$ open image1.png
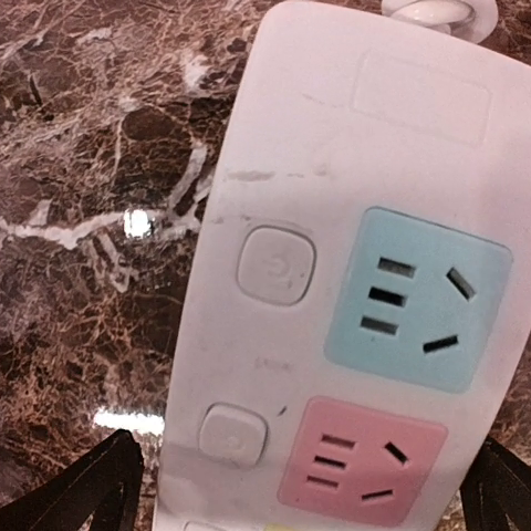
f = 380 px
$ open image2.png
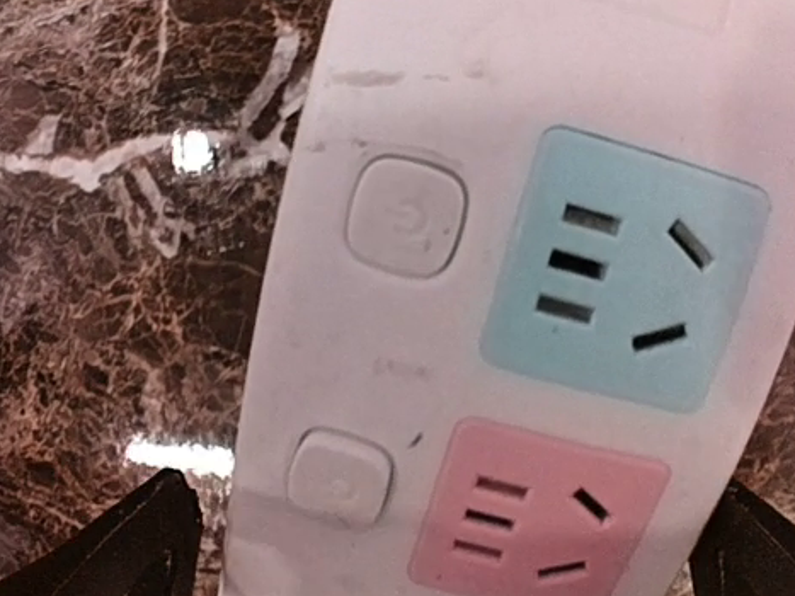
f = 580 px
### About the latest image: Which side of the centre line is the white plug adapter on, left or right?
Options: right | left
right

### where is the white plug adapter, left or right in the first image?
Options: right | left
right

